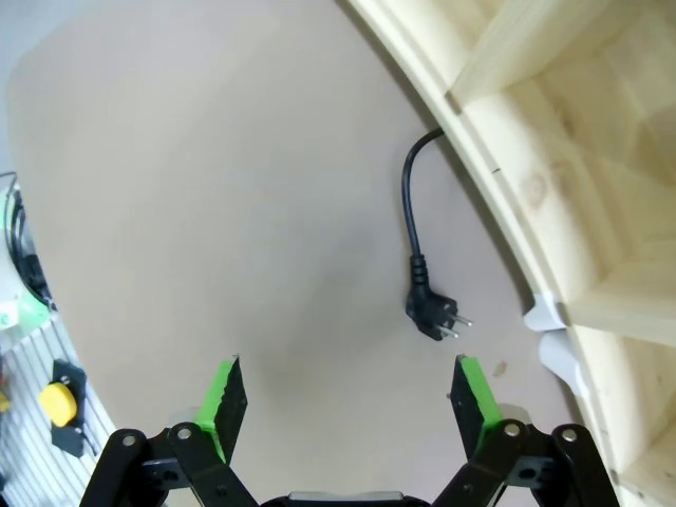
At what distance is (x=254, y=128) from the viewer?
12.86 inches

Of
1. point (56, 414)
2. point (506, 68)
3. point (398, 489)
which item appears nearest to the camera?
point (506, 68)

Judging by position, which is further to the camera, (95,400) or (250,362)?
(95,400)

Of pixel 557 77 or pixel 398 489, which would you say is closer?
pixel 557 77

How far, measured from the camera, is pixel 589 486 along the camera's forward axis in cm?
6.4

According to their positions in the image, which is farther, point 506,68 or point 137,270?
point 137,270

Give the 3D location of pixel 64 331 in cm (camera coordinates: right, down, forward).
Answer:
(-40.1, 10.1, 45.5)

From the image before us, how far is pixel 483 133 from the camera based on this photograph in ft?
0.852

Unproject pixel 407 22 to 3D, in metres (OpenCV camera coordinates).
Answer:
(0.056, -0.193, 0.264)

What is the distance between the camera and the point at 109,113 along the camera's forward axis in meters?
0.326

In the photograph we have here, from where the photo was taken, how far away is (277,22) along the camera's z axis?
33.2 centimetres

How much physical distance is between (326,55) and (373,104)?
2.71 inches

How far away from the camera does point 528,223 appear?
0.256 m

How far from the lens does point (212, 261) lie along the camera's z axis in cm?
32.1

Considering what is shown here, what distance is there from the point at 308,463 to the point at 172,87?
1.253 ft

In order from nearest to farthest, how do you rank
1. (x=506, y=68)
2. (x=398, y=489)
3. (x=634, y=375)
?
1. (x=506, y=68)
2. (x=634, y=375)
3. (x=398, y=489)

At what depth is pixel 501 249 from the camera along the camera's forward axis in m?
0.324

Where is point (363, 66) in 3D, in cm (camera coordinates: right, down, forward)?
(2.4, -18.6, 33.0)

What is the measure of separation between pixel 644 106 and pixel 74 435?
80.2 centimetres

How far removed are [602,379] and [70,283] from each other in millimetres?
495

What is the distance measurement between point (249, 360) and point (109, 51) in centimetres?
37.1

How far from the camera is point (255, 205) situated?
12.73 inches

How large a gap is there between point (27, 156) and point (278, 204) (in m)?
0.312
